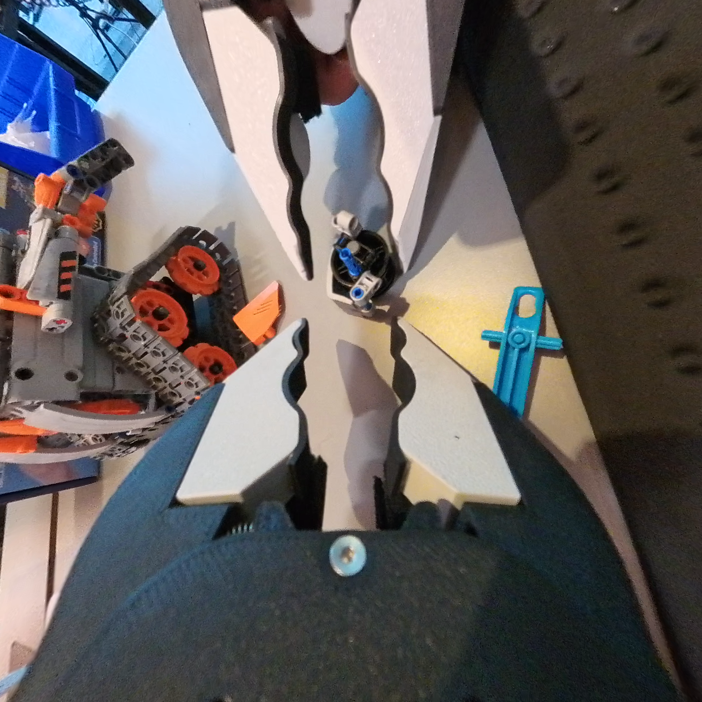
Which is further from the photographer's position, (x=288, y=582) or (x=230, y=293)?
(x=230, y=293)

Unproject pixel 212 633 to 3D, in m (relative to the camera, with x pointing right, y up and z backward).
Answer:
(-0.019, -0.039, -0.041)

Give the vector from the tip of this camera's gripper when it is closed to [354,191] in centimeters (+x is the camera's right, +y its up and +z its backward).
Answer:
(0.2, 8.3, -3.1)

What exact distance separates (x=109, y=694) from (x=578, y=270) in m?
0.150

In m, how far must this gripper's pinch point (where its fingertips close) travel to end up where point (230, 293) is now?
0.119

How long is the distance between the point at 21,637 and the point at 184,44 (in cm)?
59.3

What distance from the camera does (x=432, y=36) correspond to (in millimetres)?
95

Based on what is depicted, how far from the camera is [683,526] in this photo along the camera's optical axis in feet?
0.282

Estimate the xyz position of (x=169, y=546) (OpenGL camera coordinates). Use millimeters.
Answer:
(-33, -36, -54)

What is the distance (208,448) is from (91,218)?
0.182 m

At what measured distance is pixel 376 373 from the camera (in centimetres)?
16.1

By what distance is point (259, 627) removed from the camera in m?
0.042

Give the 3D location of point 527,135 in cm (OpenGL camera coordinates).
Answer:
(7.2, 8.8, -12.0)

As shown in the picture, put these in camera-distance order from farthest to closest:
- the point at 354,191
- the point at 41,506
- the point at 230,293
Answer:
the point at 41,506
the point at 230,293
the point at 354,191

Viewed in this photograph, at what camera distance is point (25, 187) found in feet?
0.994

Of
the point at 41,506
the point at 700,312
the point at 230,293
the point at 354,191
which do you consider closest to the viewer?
the point at 700,312

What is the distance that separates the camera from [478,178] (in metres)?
0.146

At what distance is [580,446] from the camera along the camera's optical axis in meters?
0.114

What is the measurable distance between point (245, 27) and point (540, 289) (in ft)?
0.479

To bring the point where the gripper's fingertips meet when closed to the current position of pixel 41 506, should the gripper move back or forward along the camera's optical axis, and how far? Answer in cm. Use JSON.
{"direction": "forward", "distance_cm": 20.3}

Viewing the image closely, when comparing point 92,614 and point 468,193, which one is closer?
point 92,614

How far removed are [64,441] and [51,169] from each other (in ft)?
1.092

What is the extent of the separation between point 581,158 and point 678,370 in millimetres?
80

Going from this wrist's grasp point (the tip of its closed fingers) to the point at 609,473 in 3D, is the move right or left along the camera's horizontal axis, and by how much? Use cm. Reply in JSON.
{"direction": "right", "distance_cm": 9.0}

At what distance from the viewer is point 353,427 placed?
0.163m

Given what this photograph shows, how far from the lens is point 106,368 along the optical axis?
0.531 feet
